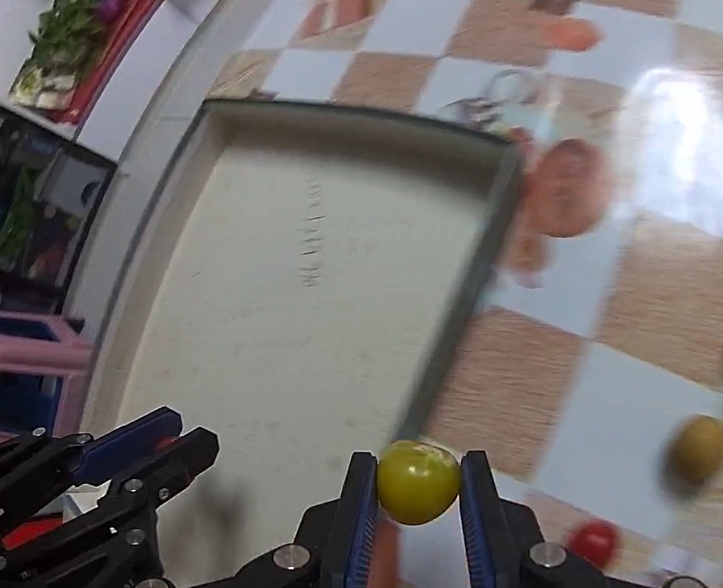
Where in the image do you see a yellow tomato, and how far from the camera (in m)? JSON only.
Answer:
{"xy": [419, 480], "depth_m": 0.105}

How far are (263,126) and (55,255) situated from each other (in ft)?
4.610

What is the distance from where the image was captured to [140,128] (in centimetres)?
138.8

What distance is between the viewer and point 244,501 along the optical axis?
0.229 metres

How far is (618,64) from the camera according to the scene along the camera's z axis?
7.89 inches

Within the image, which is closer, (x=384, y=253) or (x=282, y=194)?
(x=384, y=253)

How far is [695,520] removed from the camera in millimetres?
135

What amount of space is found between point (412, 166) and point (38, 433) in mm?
223

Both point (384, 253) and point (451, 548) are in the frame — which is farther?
point (384, 253)

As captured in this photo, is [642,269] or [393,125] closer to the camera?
[642,269]

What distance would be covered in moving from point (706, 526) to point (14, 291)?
1665mm

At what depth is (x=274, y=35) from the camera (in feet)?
1.062

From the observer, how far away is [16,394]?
3.614ft

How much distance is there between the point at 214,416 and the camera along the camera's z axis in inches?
9.86

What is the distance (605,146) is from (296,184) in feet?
0.549

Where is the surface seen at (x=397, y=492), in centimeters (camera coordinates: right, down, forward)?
(0.8, 4.8, 10.6)

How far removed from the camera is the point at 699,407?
148 mm

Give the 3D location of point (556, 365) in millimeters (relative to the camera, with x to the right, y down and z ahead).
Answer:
(80, 29, 181)
